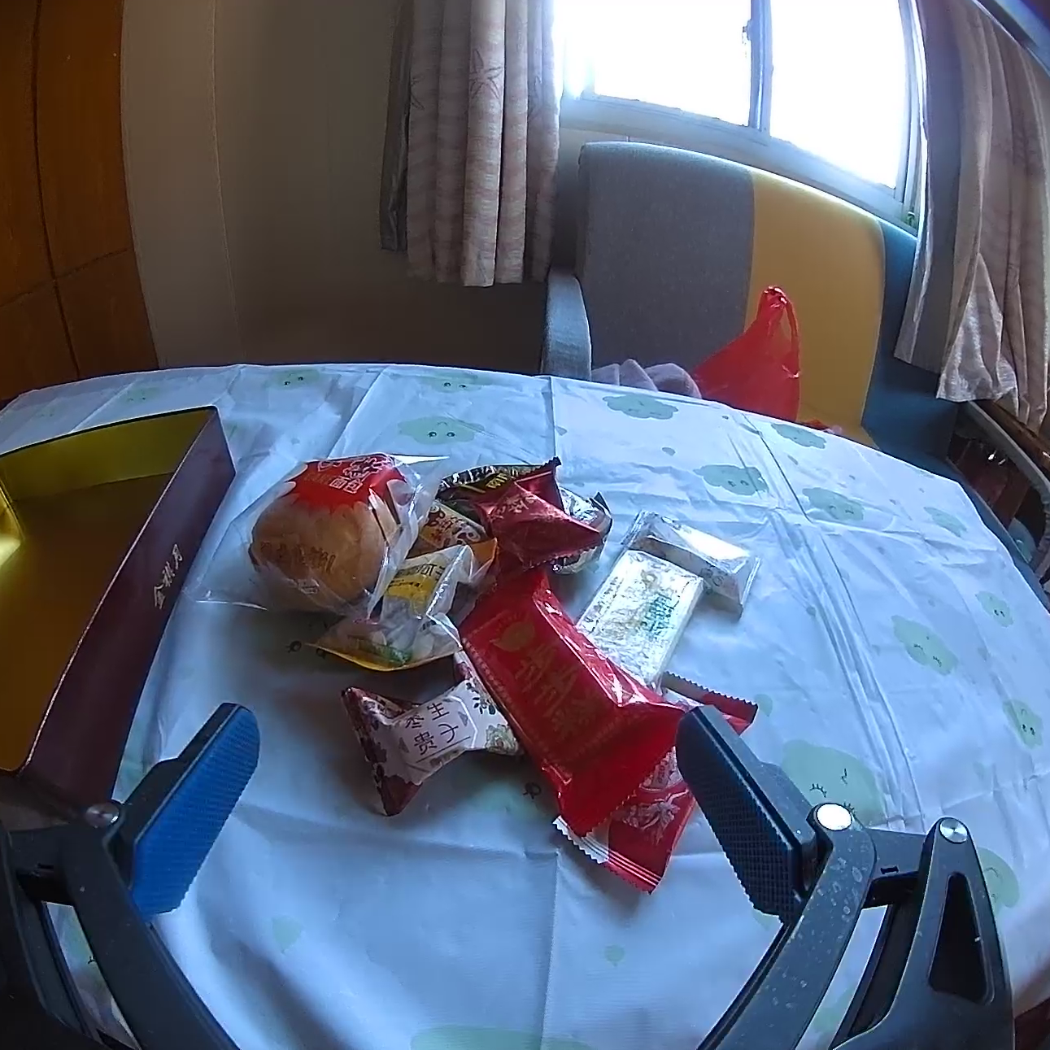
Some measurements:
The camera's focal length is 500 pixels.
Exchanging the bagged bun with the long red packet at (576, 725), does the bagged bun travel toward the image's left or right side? right
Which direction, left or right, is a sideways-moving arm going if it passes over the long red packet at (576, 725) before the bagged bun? left
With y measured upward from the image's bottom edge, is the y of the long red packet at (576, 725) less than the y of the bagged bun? yes
